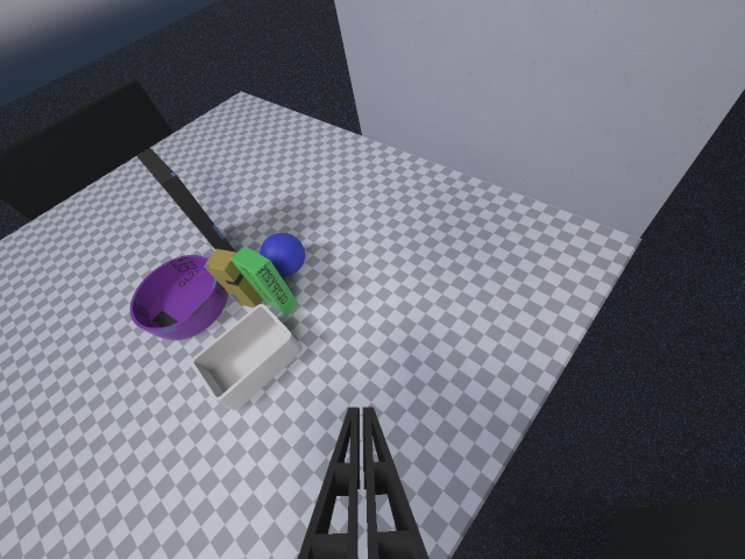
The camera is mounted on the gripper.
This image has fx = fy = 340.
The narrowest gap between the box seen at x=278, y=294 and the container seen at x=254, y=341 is 0.008 meters.
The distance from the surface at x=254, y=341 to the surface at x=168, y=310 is 0.106 meters.
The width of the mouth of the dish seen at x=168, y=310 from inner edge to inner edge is 0.079 meters.
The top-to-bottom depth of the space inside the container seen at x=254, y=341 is 0.024 meters.
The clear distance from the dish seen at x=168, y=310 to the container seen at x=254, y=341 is 0.039 meters.
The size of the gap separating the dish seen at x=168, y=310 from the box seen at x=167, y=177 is 0.011 meters.
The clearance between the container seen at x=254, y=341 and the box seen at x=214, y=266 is 0.019 meters.
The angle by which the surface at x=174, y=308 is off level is 0°.
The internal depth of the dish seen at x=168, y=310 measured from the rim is 0.021 meters.
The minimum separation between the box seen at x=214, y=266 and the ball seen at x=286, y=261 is 0.013 meters.
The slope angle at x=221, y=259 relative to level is 1°.
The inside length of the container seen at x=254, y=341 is 0.067 meters.
